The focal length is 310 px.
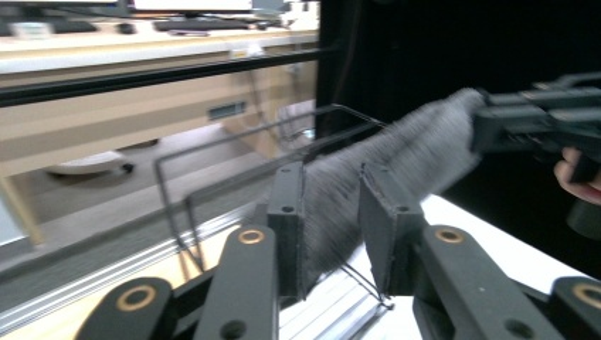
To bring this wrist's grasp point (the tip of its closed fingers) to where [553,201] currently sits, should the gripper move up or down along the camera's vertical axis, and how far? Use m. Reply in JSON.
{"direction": "down", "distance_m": 0.104}

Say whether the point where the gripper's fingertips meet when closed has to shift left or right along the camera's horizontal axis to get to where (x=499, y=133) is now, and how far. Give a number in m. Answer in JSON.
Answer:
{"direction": "right", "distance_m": 0.104}

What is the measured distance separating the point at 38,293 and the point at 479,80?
1772 mm

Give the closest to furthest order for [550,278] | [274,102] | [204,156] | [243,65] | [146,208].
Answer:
1. [550,278]
2. [243,65]
3. [146,208]
4. [274,102]
5. [204,156]

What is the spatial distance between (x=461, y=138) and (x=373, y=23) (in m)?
1.346

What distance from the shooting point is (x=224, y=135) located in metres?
2.067

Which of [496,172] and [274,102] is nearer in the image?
[496,172]

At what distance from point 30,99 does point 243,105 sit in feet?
3.006

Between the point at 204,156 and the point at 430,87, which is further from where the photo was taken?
the point at 204,156

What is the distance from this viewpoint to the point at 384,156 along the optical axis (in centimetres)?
16.8

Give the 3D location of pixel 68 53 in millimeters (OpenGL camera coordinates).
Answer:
(-758, 383, -1000)

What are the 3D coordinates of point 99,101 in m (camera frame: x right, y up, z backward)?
(-0.758, 0.259, -1.158)

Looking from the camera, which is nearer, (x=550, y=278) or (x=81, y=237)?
(x=550, y=278)

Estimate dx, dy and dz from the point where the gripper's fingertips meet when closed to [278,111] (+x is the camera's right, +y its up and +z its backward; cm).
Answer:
(-12.9, 33.7, -163.1)

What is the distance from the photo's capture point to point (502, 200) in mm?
1167

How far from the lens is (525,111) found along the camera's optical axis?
17.1 centimetres

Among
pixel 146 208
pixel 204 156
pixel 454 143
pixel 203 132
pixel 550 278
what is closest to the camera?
pixel 454 143

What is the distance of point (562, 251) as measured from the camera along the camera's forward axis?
105.6 centimetres

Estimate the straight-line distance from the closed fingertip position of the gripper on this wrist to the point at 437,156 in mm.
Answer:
92

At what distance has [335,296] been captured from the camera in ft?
1.407

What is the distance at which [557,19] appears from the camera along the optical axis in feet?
3.093

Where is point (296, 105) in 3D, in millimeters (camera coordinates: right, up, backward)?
(-15, 376, -1812)

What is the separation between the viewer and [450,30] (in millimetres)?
1195

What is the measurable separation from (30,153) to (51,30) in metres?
0.443

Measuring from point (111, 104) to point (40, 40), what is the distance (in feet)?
0.914

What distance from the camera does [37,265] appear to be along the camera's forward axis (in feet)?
3.737

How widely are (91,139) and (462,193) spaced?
152.0cm
